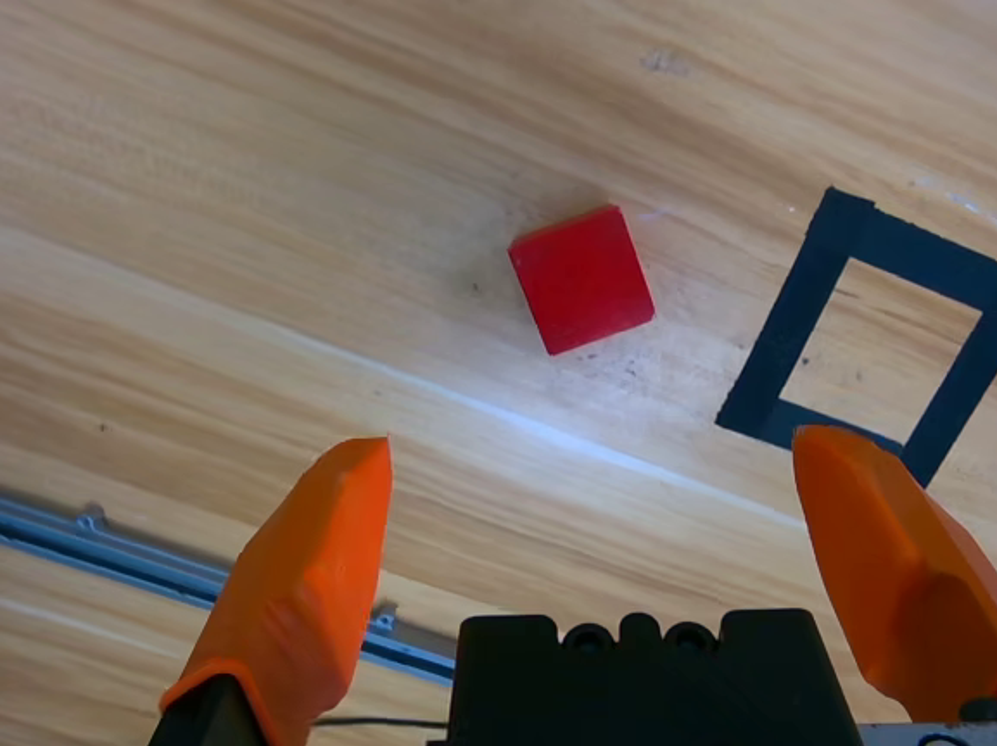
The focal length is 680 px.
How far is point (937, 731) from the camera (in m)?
0.070
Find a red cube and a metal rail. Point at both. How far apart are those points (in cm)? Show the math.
Red cube: pixel (579, 278), depth ≈ 23.1 cm
Metal rail: pixel (106, 536), depth ≈ 29.8 cm
Offset in the image plane ≈ 22.9 cm
Depth offset = 29.8 - 23.1 = 6.7 cm
Straight-line distance = √(offset in the image plane² + depth offset²) = √(22.9² + 6.7²) = 23.9 cm
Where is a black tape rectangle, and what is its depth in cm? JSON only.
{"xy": [792, 309], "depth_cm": 27.5}
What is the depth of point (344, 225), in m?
0.262
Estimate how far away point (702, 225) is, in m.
0.264
